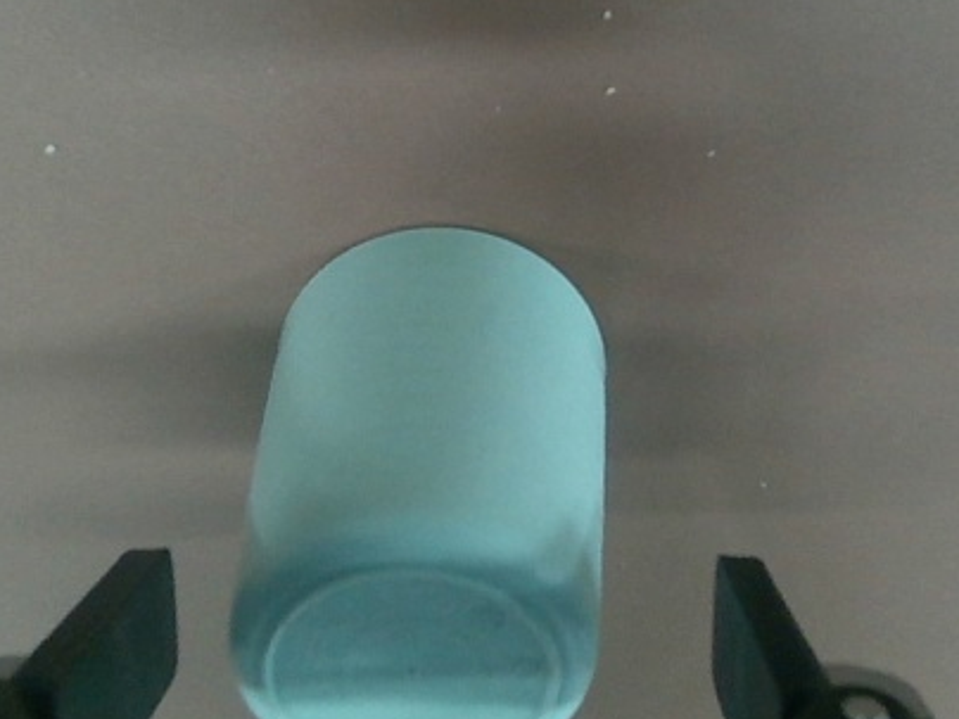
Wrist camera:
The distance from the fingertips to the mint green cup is 3.9 centimetres.
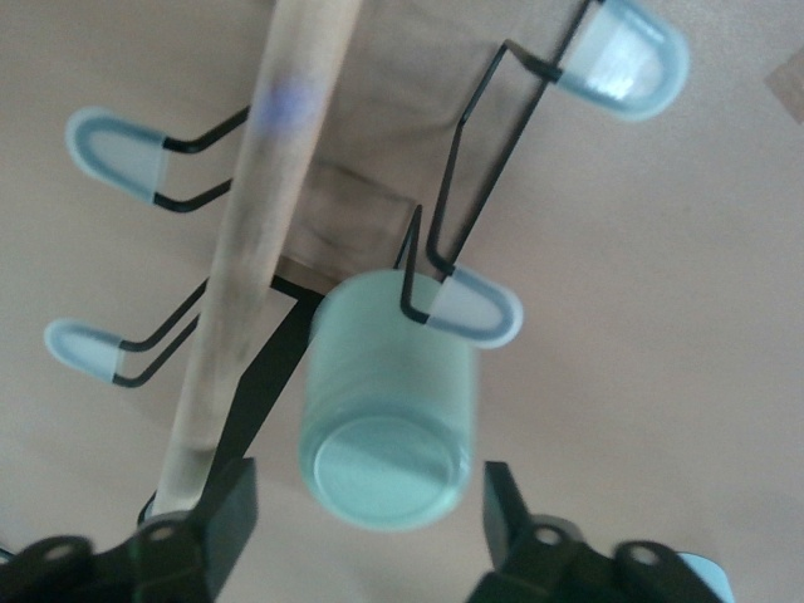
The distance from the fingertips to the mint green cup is 1.5 centimetres.
